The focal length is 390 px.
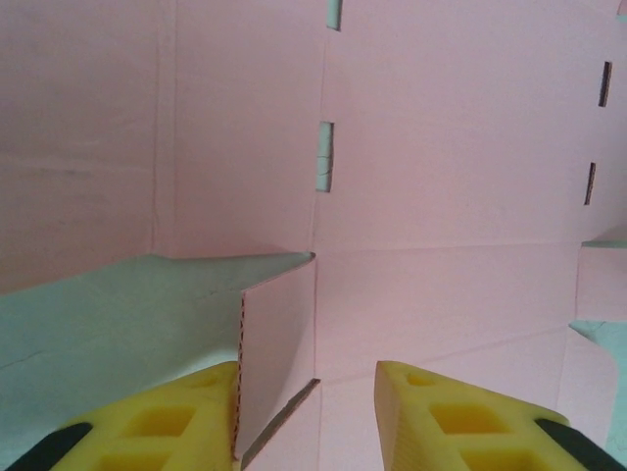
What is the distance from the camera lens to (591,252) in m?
0.19

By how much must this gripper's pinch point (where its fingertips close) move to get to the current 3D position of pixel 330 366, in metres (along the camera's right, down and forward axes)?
(0.006, 0.006, 0.030)

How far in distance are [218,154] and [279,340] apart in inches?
1.94

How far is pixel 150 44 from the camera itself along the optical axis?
0.279ft

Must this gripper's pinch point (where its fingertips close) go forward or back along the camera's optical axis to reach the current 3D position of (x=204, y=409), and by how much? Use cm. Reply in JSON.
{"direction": "back", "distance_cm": 2.5}

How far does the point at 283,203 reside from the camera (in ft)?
0.35

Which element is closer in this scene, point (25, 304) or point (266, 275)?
point (25, 304)

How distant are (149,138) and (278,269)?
47mm

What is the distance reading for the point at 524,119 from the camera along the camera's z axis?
0.15 m

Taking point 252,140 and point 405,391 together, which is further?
point 252,140

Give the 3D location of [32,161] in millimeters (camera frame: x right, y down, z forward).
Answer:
(-56, -15, 78)

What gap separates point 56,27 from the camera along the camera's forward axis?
7.7 cm

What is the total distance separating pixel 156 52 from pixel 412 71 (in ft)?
0.25

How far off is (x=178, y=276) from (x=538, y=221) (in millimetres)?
152

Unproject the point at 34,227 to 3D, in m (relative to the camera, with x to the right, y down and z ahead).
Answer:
(-0.057, -0.002, 0.079)

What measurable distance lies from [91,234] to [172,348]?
3.5 centimetres

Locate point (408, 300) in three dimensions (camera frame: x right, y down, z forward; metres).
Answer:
(0.035, 0.023, 0.136)

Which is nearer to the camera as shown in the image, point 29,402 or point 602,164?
point 29,402

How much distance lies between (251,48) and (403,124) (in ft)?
0.17

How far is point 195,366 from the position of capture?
0.336ft

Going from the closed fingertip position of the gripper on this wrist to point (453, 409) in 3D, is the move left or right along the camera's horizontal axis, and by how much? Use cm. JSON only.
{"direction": "right", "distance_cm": 2.6}

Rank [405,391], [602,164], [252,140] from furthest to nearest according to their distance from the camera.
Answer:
[602,164]
[252,140]
[405,391]

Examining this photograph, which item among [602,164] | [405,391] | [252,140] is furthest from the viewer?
[602,164]

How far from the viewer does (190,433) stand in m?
0.06

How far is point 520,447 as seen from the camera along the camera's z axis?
2.25 inches

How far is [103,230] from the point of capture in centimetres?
8.6

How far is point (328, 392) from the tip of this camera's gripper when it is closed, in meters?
0.04
